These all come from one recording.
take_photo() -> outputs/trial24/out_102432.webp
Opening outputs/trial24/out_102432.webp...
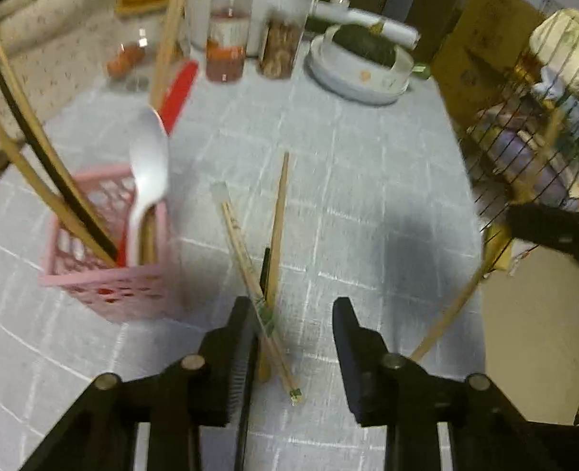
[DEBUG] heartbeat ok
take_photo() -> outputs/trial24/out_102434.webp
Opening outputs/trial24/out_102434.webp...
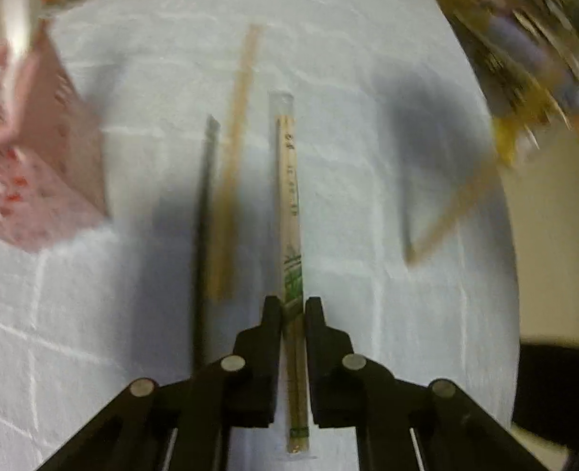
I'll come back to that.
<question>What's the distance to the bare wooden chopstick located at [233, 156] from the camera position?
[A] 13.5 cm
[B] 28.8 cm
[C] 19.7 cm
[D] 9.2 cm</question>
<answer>C</answer>
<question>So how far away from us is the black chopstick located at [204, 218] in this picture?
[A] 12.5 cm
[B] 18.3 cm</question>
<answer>B</answer>
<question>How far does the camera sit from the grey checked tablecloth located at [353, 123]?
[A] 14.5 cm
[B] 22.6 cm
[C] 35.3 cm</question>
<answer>B</answer>
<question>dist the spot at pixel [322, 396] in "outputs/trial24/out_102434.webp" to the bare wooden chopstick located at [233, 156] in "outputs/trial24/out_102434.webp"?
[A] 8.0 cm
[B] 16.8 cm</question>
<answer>B</answer>
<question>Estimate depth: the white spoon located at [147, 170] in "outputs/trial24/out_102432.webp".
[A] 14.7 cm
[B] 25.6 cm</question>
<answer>A</answer>
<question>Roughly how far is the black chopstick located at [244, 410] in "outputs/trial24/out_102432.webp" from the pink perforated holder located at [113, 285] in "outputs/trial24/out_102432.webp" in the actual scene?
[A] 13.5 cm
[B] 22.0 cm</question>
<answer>A</answer>
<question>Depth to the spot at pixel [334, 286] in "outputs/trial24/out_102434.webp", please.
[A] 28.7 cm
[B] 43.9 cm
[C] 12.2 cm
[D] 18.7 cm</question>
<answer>D</answer>
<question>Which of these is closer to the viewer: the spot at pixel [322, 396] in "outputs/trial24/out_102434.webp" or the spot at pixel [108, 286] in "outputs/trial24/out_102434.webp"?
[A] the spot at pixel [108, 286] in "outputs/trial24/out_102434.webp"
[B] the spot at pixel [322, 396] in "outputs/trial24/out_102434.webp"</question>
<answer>B</answer>
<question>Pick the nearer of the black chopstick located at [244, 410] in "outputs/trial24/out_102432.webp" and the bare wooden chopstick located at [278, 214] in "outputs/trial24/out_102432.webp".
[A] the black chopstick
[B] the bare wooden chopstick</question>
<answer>A</answer>
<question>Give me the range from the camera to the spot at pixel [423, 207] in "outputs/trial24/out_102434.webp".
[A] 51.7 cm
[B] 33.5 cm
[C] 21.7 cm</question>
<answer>C</answer>
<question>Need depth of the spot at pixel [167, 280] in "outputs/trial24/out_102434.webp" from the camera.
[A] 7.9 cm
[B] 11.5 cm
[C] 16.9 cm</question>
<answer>C</answer>
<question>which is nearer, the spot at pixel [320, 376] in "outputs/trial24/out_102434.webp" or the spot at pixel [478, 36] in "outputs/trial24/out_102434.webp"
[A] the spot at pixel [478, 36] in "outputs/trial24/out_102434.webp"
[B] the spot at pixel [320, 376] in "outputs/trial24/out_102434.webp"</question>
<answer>B</answer>
